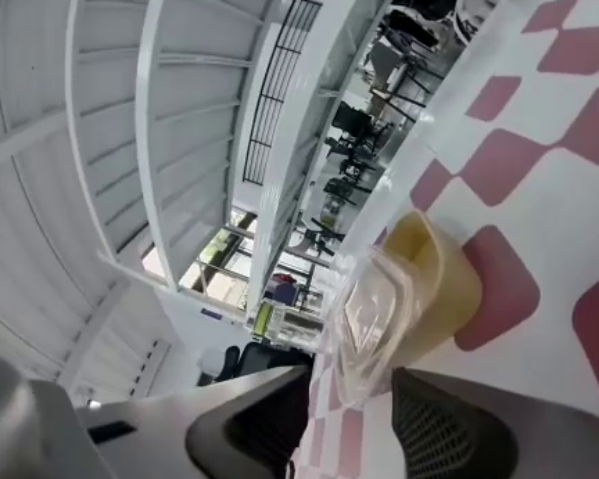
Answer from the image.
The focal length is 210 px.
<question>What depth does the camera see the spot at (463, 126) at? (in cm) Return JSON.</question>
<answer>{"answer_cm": 19.8}</answer>
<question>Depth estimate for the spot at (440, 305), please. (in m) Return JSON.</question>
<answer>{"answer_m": 0.099}</answer>
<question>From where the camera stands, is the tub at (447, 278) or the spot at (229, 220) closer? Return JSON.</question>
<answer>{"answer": "tub at (447, 278)"}</answer>
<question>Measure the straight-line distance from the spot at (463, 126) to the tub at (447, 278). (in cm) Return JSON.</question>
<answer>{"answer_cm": 22.7}</answer>
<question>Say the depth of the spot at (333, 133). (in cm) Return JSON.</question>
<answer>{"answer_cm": 487.9}</answer>
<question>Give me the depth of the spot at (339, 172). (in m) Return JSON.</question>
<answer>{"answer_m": 2.317}</answer>
